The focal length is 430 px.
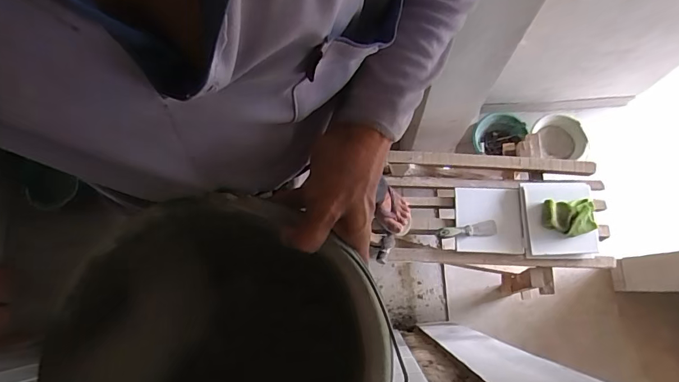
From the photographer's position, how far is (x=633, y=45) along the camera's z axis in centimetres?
145.1

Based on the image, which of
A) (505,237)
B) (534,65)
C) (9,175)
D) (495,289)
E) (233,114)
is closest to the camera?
(233,114)

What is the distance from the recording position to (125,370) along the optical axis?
39.4cm

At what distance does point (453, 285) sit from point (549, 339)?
51.6 centimetres

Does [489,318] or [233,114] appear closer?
[233,114]

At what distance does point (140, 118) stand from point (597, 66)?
67.69 inches

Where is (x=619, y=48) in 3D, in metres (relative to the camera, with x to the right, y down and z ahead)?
(0.979, -0.497, 1.471)

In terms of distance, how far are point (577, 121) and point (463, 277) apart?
2.927ft

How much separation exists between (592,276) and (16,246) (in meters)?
2.91

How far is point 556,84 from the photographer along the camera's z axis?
1.62 metres

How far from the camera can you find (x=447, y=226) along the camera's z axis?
1296mm

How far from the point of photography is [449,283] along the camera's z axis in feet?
6.64

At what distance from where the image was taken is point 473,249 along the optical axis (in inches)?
49.01

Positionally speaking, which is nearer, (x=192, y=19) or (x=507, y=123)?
(x=192, y=19)

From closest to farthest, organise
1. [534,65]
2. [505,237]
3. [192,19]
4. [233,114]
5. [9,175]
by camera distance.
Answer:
[192,19], [233,114], [505,237], [534,65], [9,175]

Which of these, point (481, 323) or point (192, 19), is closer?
point (192, 19)

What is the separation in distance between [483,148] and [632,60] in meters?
0.69

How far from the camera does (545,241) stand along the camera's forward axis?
3.920 feet

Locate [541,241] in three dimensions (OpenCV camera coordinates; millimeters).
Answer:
(575, 145, 1195)

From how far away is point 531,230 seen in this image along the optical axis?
47.76 inches

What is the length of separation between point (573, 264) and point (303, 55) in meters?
1.26

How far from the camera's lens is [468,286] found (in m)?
2.00

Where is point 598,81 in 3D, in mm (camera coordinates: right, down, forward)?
(1024, -431, 1664)
